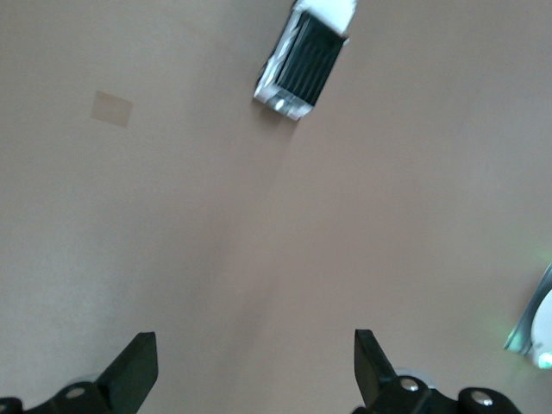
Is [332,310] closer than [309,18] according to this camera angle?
No

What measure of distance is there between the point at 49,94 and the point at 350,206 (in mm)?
308

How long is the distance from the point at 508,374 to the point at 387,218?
0.390 meters

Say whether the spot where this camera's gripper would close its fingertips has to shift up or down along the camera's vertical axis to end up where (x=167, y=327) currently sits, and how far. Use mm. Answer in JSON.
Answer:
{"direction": "down", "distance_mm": 60}

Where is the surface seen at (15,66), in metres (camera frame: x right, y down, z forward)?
(-0.208, -0.114, 0.263)

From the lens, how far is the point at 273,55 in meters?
0.306

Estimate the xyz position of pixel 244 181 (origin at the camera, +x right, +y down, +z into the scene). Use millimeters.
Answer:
(-35, -30, 340)

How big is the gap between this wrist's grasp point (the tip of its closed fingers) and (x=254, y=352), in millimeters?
247

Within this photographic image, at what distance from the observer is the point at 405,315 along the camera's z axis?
0.449 meters

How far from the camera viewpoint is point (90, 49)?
0.903 ft

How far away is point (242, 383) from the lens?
393 millimetres

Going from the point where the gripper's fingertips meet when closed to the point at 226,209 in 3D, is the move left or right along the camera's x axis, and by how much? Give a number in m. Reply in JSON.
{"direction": "left", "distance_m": 0.043}

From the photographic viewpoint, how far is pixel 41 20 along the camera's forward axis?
261 mm

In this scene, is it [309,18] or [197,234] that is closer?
[309,18]

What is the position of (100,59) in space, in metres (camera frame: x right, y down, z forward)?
(-0.150, -0.128, 0.279)

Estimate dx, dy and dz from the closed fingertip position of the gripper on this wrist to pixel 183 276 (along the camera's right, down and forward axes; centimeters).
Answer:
(-8.7, 0.5, 17.8)

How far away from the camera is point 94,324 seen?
325 millimetres

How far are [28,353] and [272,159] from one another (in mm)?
297

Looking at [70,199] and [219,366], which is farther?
[219,366]

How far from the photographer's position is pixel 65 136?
0.929ft

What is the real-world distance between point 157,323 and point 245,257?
0.370 feet

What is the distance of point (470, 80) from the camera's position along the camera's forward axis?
0.398 m

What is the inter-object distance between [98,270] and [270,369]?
22.7 cm

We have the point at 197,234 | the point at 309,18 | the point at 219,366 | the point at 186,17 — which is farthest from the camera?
the point at 219,366

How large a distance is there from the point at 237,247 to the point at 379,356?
0.245 m

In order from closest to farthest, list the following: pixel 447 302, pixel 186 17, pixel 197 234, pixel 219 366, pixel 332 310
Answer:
pixel 186 17 < pixel 197 234 < pixel 219 366 < pixel 332 310 < pixel 447 302

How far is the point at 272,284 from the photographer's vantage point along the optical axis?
376mm
